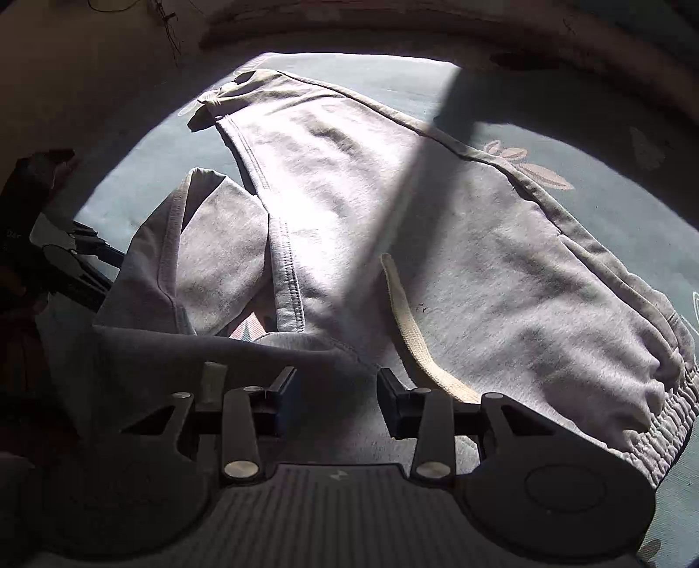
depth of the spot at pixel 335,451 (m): 0.19
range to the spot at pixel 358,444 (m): 0.19
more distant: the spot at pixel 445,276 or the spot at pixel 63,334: spot at pixel 63,334
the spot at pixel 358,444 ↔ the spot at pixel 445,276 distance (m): 0.14
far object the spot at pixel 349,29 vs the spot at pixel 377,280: spot at pixel 349,29
